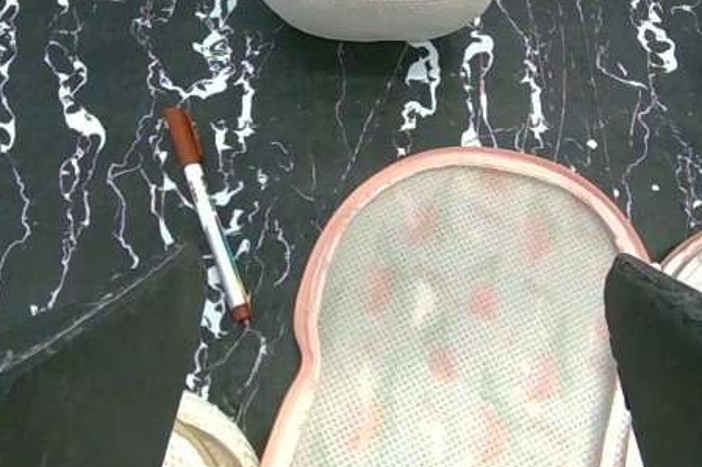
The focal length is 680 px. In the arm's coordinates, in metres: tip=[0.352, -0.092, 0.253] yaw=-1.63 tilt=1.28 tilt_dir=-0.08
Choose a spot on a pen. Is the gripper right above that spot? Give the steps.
Pen: pixel (208, 213)
Going straight down, the gripper lands at: (369, 393)
Offset right in the picture ≈ -0.097 m
Offset up in the picture ≈ 0.098 m
Picture right, in the arm's axes = (cos(yaw), sin(yaw)) = (cos(-1.63), sin(-1.63)) = (-0.059, -0.998)
Picture up, in the arm's axes = (-sin(yaw), cos(yaw)) = (0.998, -0.059)
Move = offset right · picture right + offset up · picture up = -0.097 · (-0.059, -0.998) + 0.098 · (0.998, -0.059) = (0.104, 0.091) m
New position = tip + move = (0.352, -0.092) + (0.104, 0.091) = (0.456, -0.001) m
Length of the move = √(0.104² + 0.091²) = 0.138 m
Lined up (within 0.02 m)? 0.138 ≥ 0.02, so no
